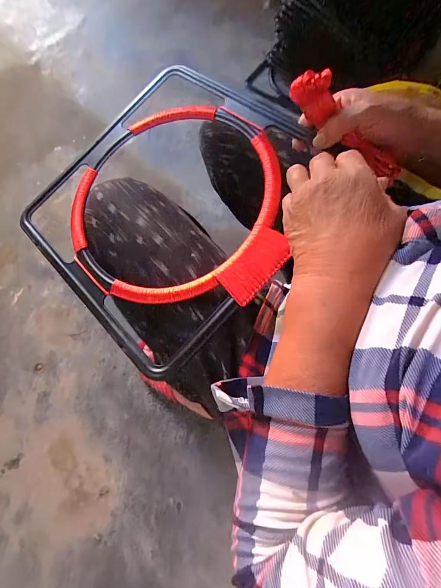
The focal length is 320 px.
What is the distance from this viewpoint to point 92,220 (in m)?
0.40

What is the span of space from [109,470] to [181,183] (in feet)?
2.48

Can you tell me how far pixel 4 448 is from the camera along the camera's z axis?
0.64m

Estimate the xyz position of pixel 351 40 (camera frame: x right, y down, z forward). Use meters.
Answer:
(0.412, -0.802, 1.004)

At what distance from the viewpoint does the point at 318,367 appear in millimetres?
228

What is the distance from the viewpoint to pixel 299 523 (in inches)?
8.49

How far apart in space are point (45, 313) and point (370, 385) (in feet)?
2.44

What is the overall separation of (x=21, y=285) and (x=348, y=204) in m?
0.77

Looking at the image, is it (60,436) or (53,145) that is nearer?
(60,436)

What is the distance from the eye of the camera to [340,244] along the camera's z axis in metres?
0.24

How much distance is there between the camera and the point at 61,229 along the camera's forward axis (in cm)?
82.3

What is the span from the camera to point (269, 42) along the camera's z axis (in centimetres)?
103.3

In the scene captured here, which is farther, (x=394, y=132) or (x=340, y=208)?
(x=394, y=132)

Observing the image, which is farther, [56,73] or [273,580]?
[56,73]

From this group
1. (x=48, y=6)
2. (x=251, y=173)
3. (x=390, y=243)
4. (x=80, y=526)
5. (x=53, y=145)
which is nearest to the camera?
(x=390, y=243)

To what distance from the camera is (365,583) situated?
161 millimetres

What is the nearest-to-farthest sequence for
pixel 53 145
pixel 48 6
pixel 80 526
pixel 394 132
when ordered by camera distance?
1. pixel 394 132
2. pixel 80 526
3. pixel 53 145
4. pixel 48 6

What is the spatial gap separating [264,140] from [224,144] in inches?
4.26

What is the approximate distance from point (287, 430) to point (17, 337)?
0.72 meters

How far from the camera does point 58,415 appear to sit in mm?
666

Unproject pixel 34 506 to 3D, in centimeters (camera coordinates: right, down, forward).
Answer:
(-36.4, 41.2, 61.2)

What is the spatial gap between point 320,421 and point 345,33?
3.863ft

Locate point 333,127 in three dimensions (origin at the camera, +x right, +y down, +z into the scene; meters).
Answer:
(0.118, -0.176, 0.338)
